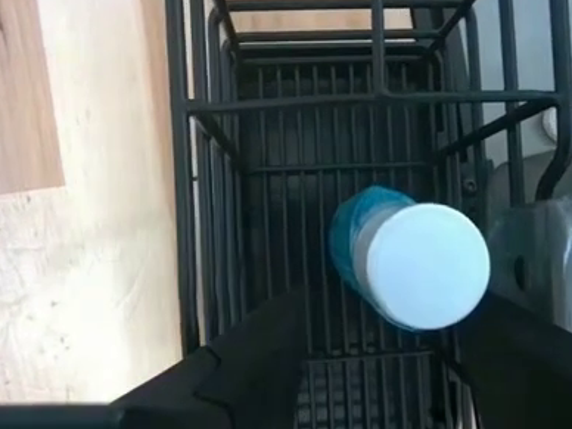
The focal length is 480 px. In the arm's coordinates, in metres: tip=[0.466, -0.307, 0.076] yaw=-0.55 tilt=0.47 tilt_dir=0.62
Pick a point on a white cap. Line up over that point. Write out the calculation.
White cap: at (412, 264)
Spot straight below the gripper: (386, 298)
Offset right in the picture ~ -0.004 m
Offset up in the picture ~ 0.008 m
Picture right, in the arm's axes = (cos(yaw), sin(yaw)) = (cos(-0.55), sin(-0.55)) = (0.853, -0.523)
Picture up, in the arm's axes = (-sin(yaw), cos(yaw)) = (0.523, 0.853)
Move = offset right * picture right + offset up * picture up = -0.004 * (0.853, -0.523) + 0.008 * (0.523, 0.853) = (0.001, 0.009) m
New position = tip + move = (0.466, -0.307) + (0.001, 0.009) = (0.467, -0.298) m
Length of the move = sqrt(0.001**2 + 0.009**2) = 0.009 m
Lined up to begin with (within 0.02 m)? 0.009 < 0.02, so yes
